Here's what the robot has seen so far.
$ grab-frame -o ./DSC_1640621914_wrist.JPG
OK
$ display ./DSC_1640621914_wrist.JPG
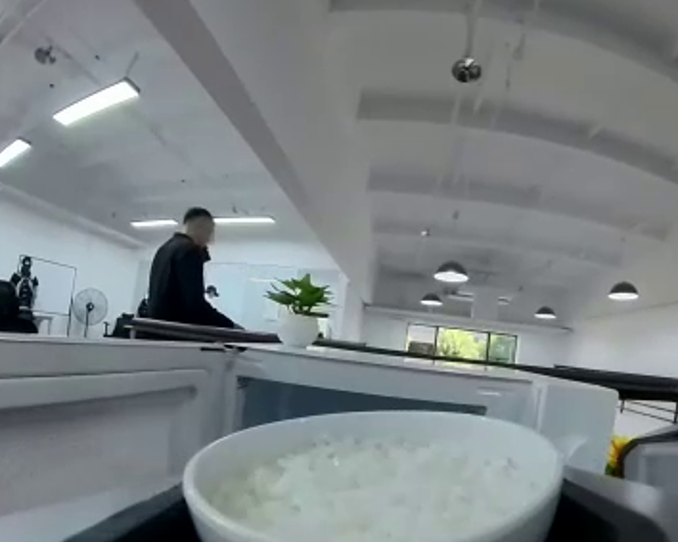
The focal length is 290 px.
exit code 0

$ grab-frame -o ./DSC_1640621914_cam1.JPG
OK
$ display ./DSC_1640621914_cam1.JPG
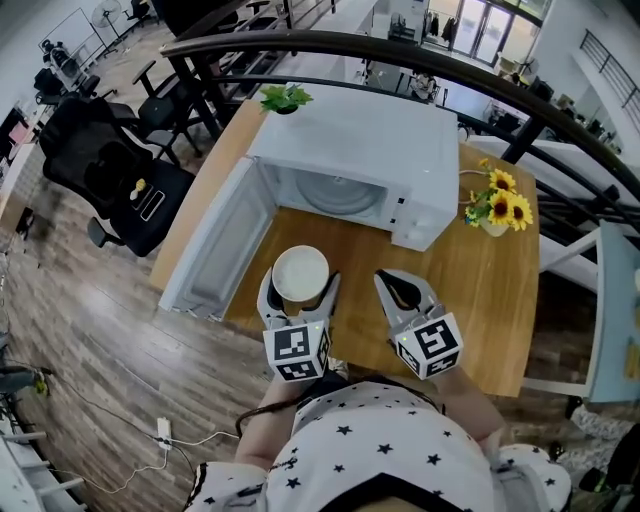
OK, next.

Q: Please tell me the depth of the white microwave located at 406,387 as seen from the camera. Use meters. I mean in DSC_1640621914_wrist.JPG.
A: In camera coordinates, the white microwave located at 406,387 has a depth of 0.27 m.
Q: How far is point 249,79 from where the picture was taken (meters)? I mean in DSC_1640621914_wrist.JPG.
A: The range from the camera to point 249,79 is 1.38 m.
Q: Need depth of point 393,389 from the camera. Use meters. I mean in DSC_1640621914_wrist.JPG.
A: Point 393,389 sits 0.27 m from the camera.
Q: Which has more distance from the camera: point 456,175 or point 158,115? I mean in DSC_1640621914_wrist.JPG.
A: Between point 158,115 and point 456,175, the one lying at greater depth is point 456,175.
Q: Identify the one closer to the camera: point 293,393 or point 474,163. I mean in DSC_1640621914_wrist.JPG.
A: Weighing point 293,393 against point 474,163 for camera distance, the nearer is point 293,393.
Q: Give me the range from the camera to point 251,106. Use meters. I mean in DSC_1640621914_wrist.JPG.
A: The photo places point 251,106 at a depth of 1.48 m.
